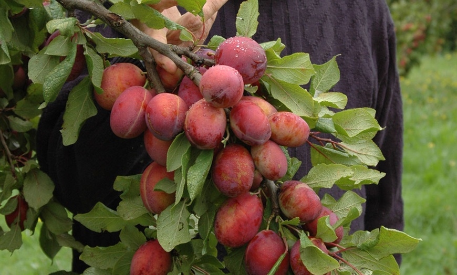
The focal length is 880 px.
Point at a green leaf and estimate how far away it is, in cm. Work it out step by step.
Location: (77, 111)
Endpoints: (65, 145), (88, 77)
Span in pixels = sqrt((88 - 65)**2 + (145 - 77)**2) = 72 px
Real span ~ 6.2 cm
Distance from the camera = focal length * real span / span in pixels = 880 * 6.2 / 72 = 75.8 cm
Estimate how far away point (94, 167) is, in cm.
99.5
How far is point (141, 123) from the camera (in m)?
0.72
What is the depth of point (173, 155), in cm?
69.6
